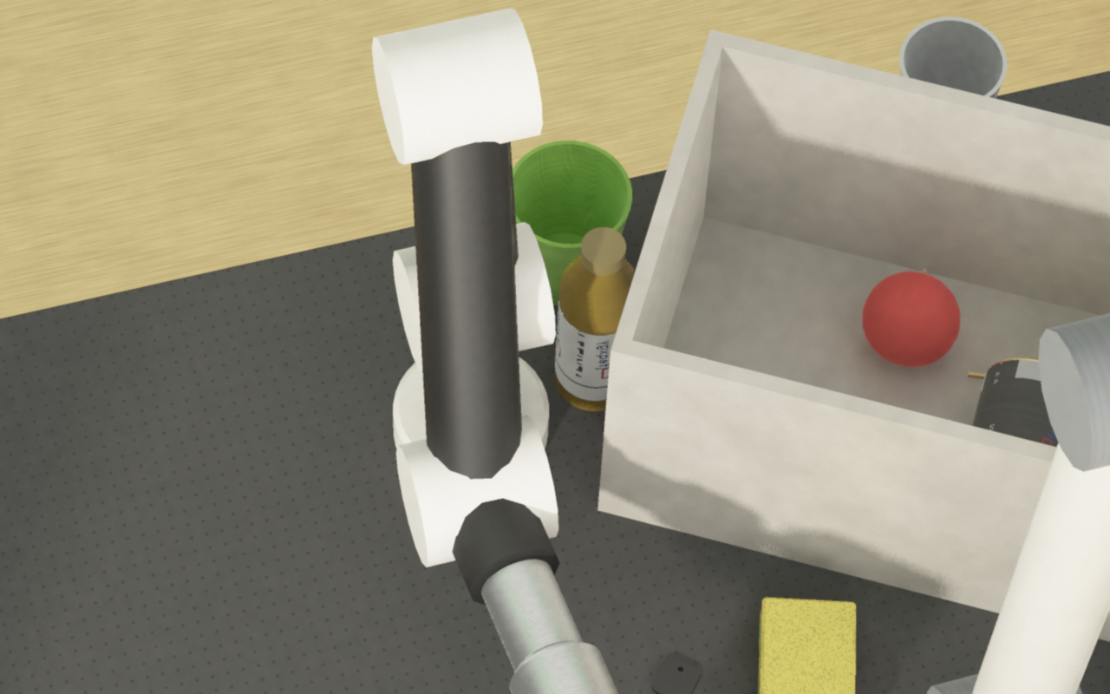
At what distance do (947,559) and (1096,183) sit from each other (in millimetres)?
274

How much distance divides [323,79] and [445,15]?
0.456 feet

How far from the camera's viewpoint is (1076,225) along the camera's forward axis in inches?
112.83

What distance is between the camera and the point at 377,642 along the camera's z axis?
2.814 meters

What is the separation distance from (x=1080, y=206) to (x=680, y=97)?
3.930ft

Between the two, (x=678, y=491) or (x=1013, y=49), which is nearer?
(x=678, y=491)

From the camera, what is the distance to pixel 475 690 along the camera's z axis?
9.180ft

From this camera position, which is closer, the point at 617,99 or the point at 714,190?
the point at 714,190

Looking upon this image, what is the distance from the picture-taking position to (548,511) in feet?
8.911

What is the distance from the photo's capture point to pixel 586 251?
9.080ft

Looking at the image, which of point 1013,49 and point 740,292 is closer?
point 740,292

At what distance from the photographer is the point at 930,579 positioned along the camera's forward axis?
9.262 ft

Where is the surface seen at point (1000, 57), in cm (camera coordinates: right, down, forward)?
(31.4, -20.4, 293.8)

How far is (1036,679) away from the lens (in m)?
2.529

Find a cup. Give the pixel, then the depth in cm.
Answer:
(569, 199), 294.6 cm

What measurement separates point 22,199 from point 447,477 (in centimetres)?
132.1

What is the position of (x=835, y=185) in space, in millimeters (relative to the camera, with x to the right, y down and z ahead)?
(196, -113, 2905)

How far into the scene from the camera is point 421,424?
285.9 cm
